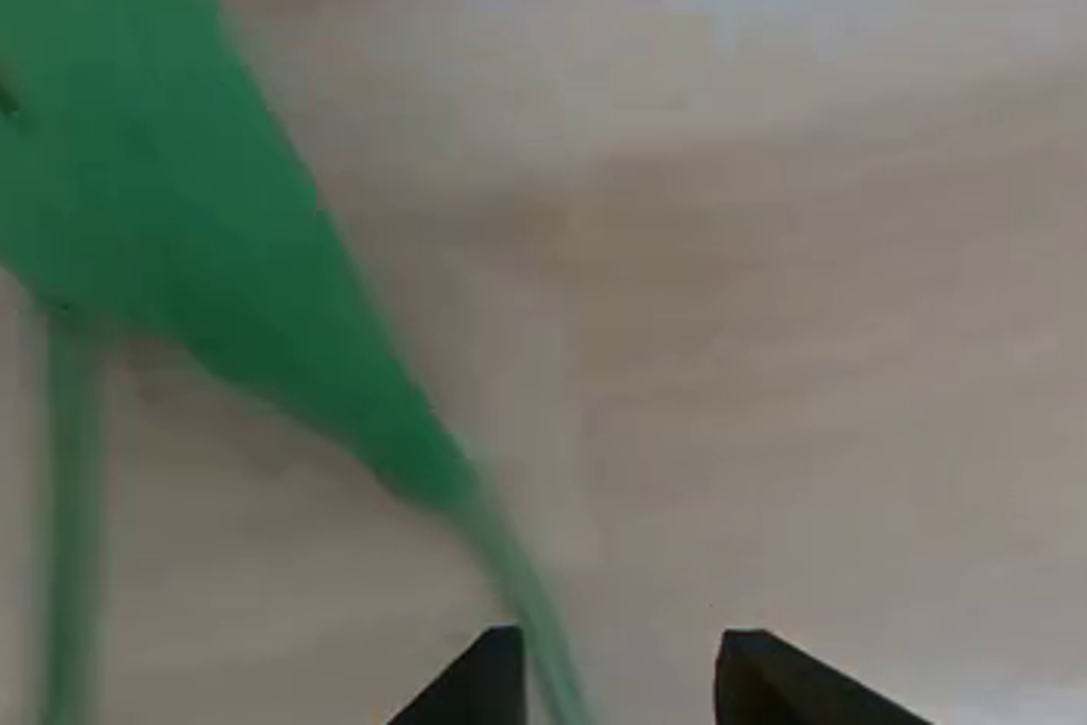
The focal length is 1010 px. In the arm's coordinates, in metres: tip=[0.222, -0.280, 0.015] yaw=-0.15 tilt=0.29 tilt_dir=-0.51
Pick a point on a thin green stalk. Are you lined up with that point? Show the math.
Thin green stalk: at (562, 723)
Spot straight below the gripper: (553, 555)
Offset right in the picture ~ 0.001 m
Offset up in the picture ~ -0.027 m
Picture right, in the arm's axes = (cos(yaw), sin(yaw)) = (cos(-0.15), sin(-0.15)) = (0.989, -0.149)
Picture up, in the arm's axes = (-sin(yaw), cos(yaw)) = (0.149, 0.989)
Move = offset right * picture right + offset up * picture up = 0.001 * (0.989, -0.149) + (-0.027) * (0.149, 0.989) = (-0.003, -0.027) m
New position = tip + move = (0.222, -0.280) + (-0.003, -0.027) = (0.219, -0.307) m
Distance to move = sqrt((-0.003)**2 + (-0.027)**2) = 0.027 m
Lined up (within 0.02 m)? 0.027 >= 0.02, so no
